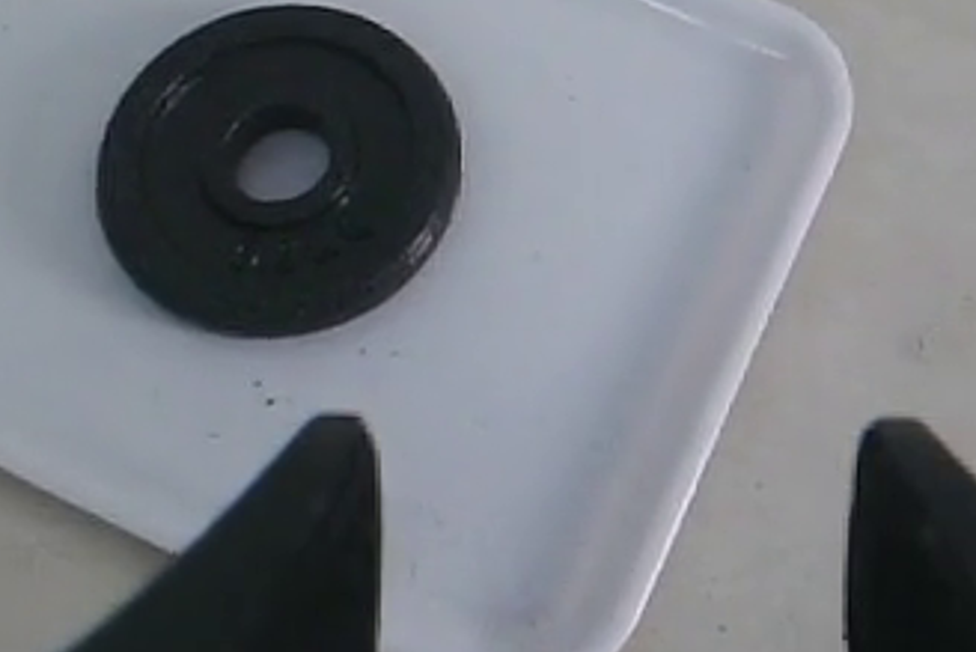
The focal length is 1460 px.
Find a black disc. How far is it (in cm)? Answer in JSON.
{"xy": [242, 263], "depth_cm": 36.1}
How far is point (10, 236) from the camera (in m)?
0.377
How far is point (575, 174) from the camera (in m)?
0.387
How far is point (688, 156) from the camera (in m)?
0.390
